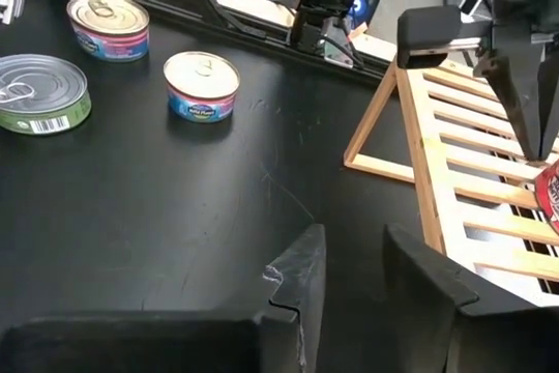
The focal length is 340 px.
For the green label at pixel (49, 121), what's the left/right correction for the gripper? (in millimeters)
left by 279

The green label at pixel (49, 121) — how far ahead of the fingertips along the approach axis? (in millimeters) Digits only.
224

